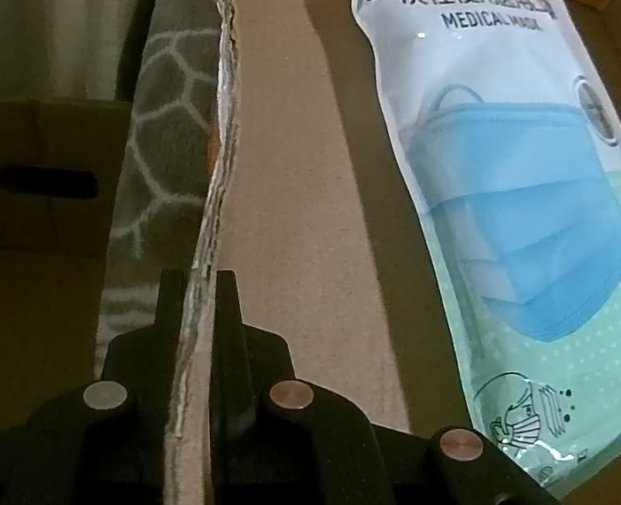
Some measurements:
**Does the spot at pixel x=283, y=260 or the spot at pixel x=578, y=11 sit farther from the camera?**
Out of the spot at pixel x=283, y=260 and the spot at pixel x=578, y=11, the one further from the camera is the spot at pixel x=578, y=11.

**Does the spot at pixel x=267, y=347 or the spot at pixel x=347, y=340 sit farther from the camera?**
Out of the spot at pixel x=267, y=347 and the spot at pixel x=347, y=340, the one further from the camera is the spot at pixel x=347, y=340.

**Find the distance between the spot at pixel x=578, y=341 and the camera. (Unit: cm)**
The camera is separated from the spot at pixel x=578, y=341 by 17.7 cm.

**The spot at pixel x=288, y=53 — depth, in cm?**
From the lens, the spot at pixel x=288, y=53 is about 19.2 cm away.

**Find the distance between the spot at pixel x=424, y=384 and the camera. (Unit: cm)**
From the lens, the spot at pixel x=424, y=384 is about 17.0 cm away.

